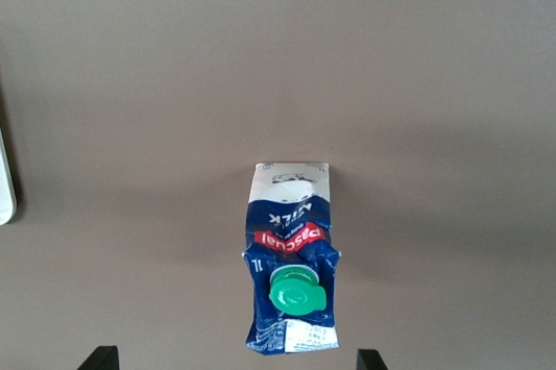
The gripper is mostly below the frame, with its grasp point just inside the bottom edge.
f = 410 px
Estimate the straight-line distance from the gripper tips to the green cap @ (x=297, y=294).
9.0 centimeters
